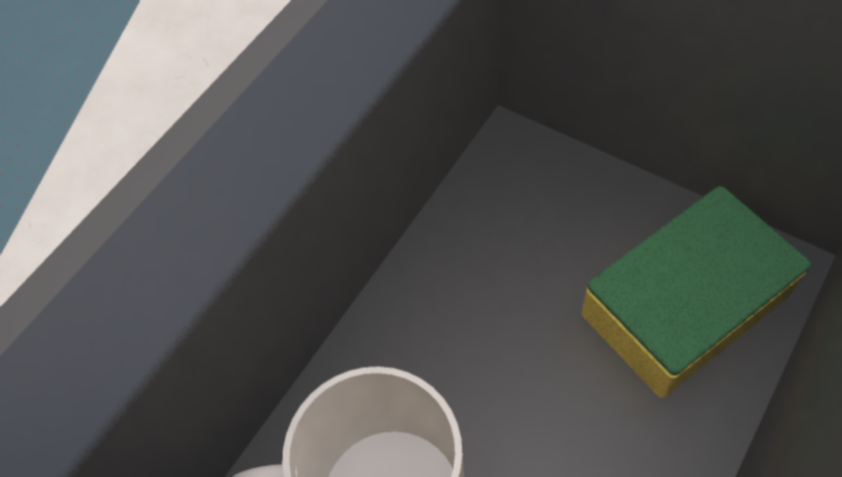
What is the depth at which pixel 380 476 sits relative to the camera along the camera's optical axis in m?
0.449

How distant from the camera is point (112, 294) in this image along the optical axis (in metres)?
0.300

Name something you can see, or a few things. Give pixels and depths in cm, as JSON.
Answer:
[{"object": "sponge", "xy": [692, 289], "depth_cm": 45.3}]

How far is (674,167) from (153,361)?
33.8 cm

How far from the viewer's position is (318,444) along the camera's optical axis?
0.414 meters

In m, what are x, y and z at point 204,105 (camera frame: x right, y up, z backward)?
(-0.081, 0.049, -0.310)

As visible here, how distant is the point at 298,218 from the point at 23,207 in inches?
50.31

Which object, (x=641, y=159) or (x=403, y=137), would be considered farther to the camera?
(x=641, y=159)

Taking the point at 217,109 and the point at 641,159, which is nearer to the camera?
the point at 217,109

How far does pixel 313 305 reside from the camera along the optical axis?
45.8cm

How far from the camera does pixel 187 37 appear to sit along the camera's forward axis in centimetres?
63.4

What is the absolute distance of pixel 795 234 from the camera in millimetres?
508

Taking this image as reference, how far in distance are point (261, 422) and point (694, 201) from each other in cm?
29.8

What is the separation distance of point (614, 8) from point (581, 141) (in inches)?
4.83

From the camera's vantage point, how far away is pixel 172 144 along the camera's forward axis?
0.991 feet

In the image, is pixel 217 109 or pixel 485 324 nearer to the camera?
pixel 217 109

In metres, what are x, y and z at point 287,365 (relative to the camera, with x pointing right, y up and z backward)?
(-0.074, -0.070, -0.464)

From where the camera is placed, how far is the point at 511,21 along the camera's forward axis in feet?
1.649
